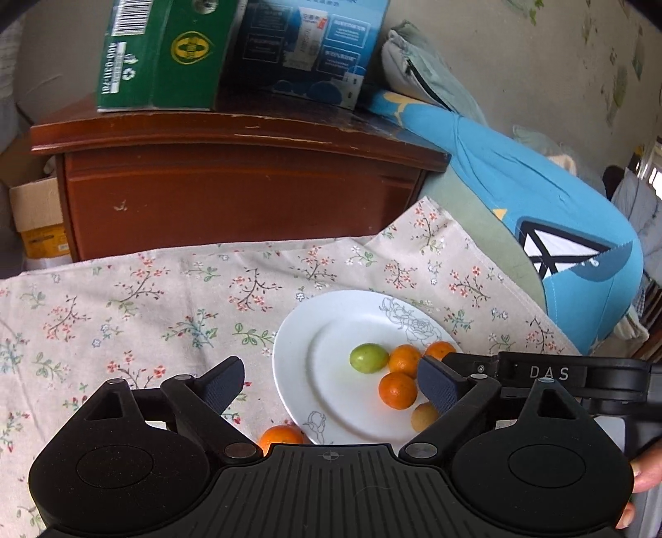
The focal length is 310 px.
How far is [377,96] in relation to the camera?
50.1 cm

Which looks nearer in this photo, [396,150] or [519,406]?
[519,406]

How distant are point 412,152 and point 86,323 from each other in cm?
40.8

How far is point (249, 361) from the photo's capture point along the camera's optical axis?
257 millimetres

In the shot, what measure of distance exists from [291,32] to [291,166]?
302 mm

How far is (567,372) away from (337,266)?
0.30 meters

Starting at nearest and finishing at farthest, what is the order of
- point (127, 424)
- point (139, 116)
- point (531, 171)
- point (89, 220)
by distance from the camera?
1. point (127, 424)
2. point (139, 116)
3. point (89, 220)
4. point (531, 171)

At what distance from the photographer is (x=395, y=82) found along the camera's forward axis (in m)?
0.45

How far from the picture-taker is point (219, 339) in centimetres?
26.4

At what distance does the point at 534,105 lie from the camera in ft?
2.72

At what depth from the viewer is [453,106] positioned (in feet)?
1.33

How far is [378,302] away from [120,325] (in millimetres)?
272

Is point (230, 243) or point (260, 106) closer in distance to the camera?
point (260, 106)

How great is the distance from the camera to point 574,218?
0.24 m

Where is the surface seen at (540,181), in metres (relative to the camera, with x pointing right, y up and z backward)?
(0.232, 0.115, -0.272)

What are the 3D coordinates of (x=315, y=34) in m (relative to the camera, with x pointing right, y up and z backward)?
(-0.027, 0.417, -0.386)

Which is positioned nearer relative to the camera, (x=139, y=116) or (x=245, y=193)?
(x=139, y=116)

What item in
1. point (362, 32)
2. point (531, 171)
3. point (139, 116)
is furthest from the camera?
point (362, 32)

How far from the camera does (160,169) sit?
0.25m

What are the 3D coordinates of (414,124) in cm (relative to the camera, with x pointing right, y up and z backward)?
(13.0, 25.5, -43.0)

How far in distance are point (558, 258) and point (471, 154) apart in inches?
6.90

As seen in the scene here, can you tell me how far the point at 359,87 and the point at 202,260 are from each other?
386 mm

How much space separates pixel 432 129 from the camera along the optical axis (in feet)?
1.31
